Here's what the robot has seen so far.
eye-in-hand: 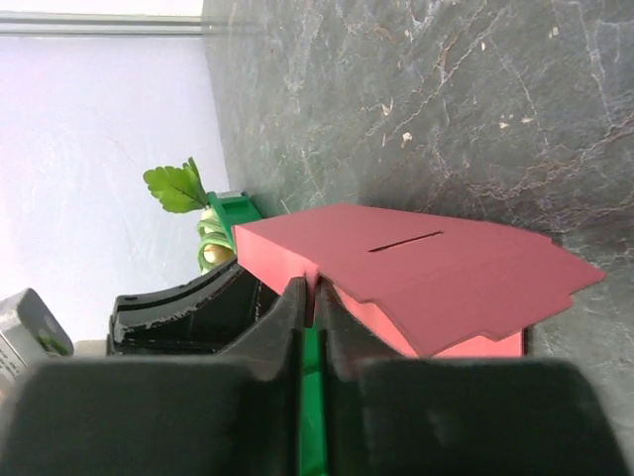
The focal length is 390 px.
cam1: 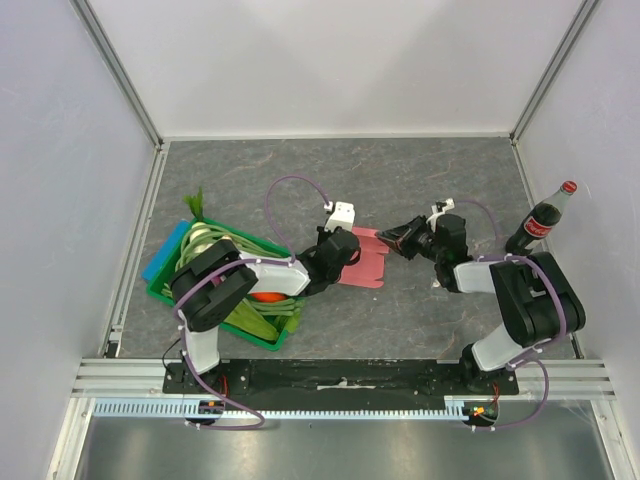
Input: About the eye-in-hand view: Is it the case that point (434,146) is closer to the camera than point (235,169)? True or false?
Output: True.
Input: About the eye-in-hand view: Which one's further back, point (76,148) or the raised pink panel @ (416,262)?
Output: Point (76,148).
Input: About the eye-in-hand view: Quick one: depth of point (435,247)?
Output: 14.4 cm.
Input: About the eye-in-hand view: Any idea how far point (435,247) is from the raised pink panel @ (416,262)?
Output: 1.9 cm.
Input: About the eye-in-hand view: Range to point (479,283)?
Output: 11.4 cm.
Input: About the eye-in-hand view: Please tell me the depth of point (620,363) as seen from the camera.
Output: 12.6 cm.
